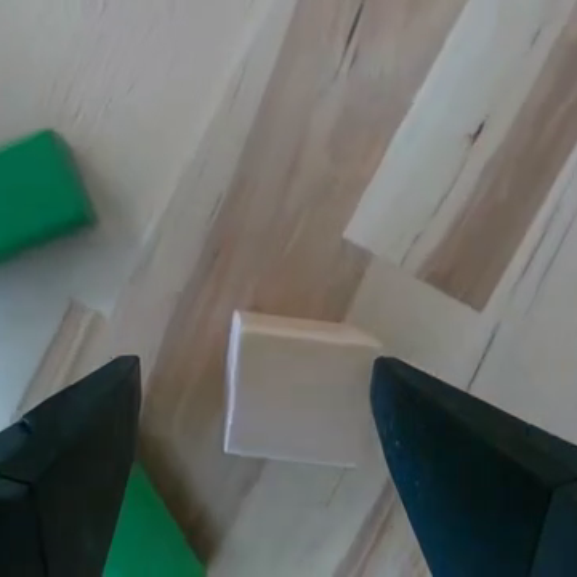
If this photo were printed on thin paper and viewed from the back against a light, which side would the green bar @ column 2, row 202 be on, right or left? right
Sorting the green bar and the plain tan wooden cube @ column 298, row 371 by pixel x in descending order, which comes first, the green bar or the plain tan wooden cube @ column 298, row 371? the plain tan wooden cube
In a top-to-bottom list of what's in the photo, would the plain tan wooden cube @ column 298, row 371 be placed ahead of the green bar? no
